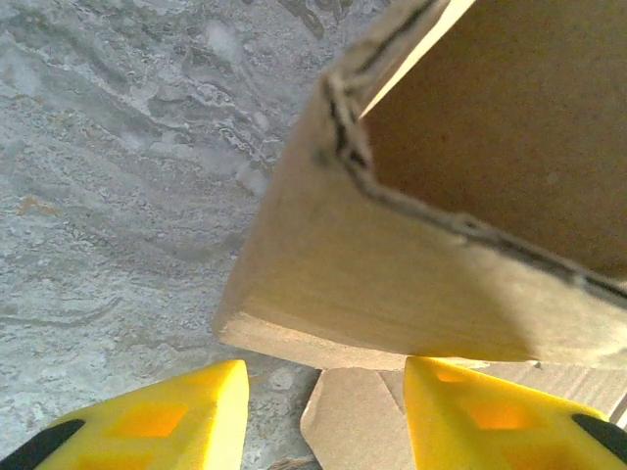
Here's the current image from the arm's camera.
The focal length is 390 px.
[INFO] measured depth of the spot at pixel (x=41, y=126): 16.0 centimeters
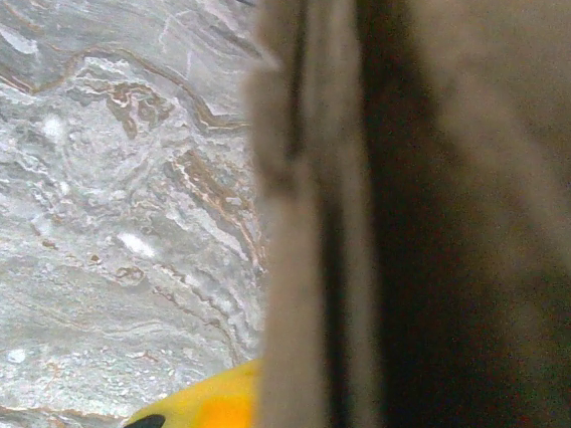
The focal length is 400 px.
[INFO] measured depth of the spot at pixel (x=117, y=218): 32.5 centimeters
